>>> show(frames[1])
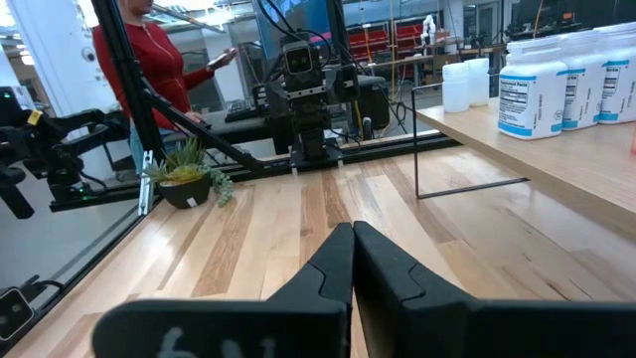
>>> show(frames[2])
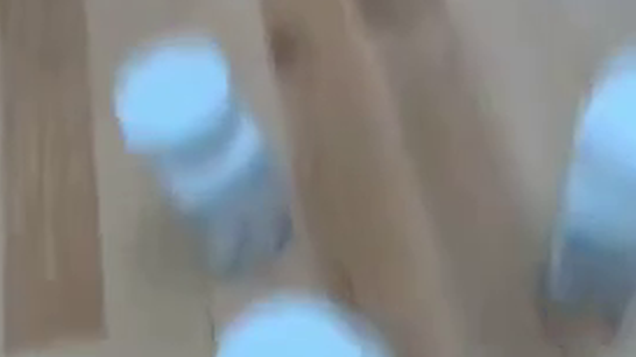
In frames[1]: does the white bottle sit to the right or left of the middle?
Right.
